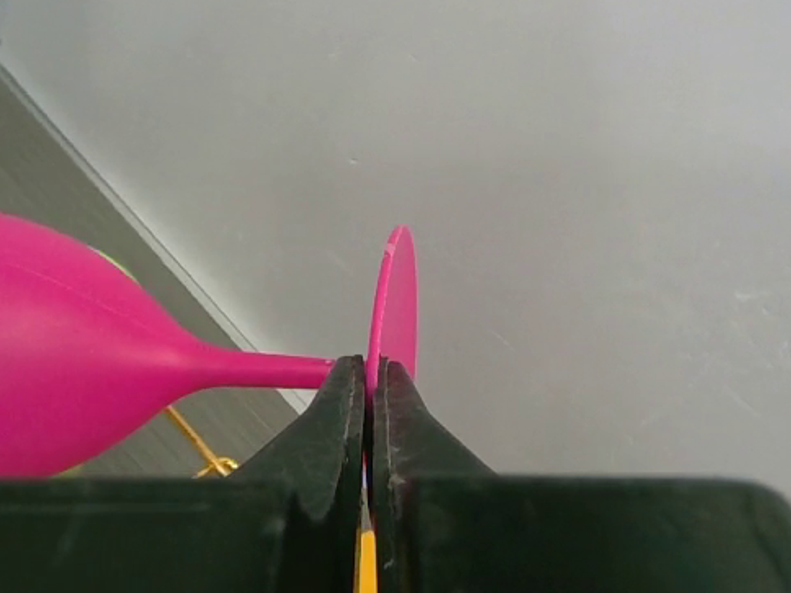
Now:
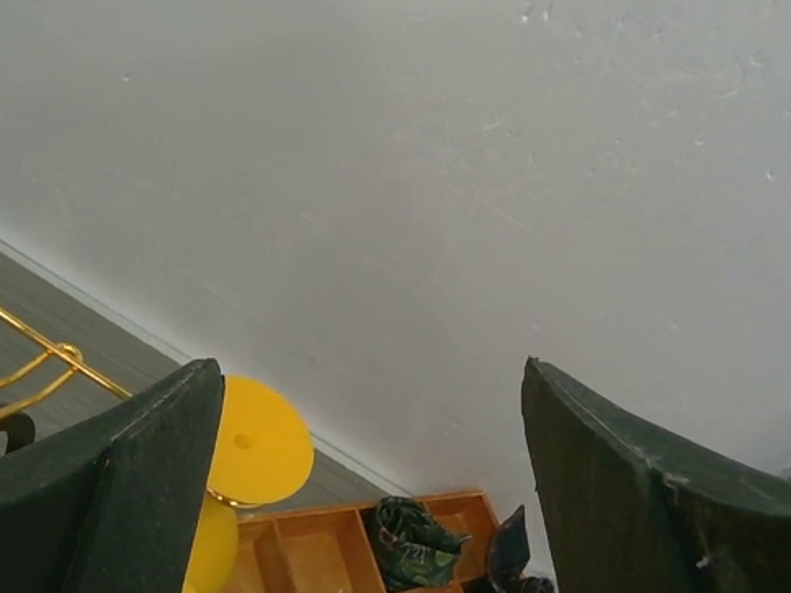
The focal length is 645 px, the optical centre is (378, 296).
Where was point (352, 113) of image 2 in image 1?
[582, 247]
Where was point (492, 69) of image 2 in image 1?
[763, 236]
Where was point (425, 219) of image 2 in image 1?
[636, 376]
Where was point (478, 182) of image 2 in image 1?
[711, 352]
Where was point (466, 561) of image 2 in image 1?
out of view
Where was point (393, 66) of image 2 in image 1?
[642, 208]
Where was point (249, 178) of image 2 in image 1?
[451, 286]
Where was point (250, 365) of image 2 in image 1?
hidden
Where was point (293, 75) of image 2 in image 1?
[527, 195]
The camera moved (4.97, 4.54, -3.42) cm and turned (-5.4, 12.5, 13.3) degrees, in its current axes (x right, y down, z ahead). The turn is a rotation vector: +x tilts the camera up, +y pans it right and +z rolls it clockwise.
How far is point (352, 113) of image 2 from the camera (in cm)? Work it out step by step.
Match in image 1: (582, 247)
Lens distortion: small
With the camera's turn undone = (582, 247) rotated by (5.4, -12.5, -13.3) degrees = (415, 160)
Parallax in x = 415 - 352 = 63 px
Pixels from centre = 415 - 378 = 37 px
Depth = (focal length * move right - pixels from centre * move ahead) / parallax = (645 * 4.97 - 37 * (-3.42)) / 63 = (3205.65 - (-126.54)) / 63 = 3332.19 / 63 = 52.9 cm
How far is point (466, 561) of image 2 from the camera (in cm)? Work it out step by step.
Match in image 1: out of view, so can't triangulate
Depth by eye ≈ 64.2 cm
